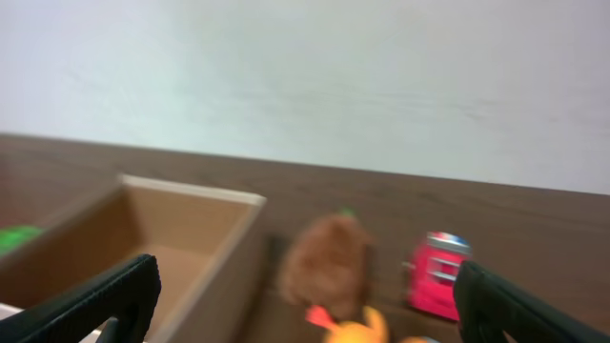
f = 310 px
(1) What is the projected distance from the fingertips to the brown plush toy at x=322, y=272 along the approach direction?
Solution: That'd be 0.167 metres.
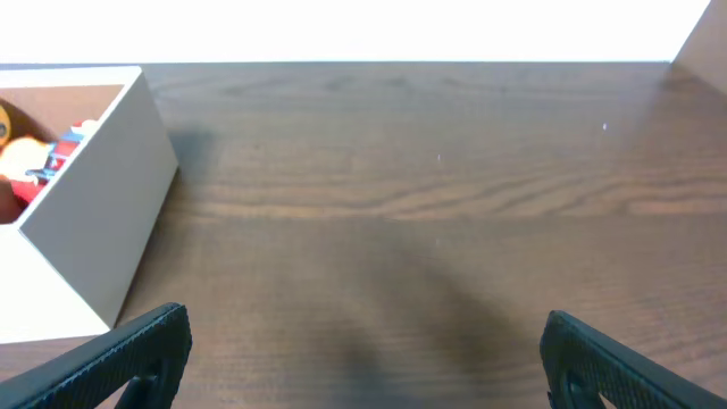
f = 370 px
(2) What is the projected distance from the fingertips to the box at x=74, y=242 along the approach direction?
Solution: That'd be 0.108 metres.
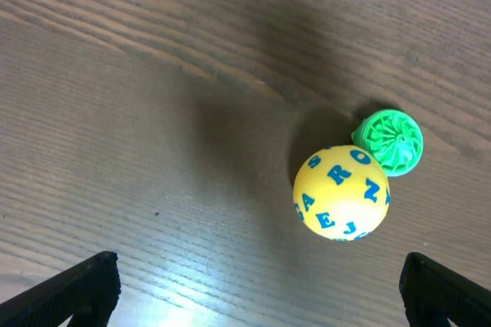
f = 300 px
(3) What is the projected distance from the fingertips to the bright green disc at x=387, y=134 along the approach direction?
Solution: That'd be 0.136 metres.
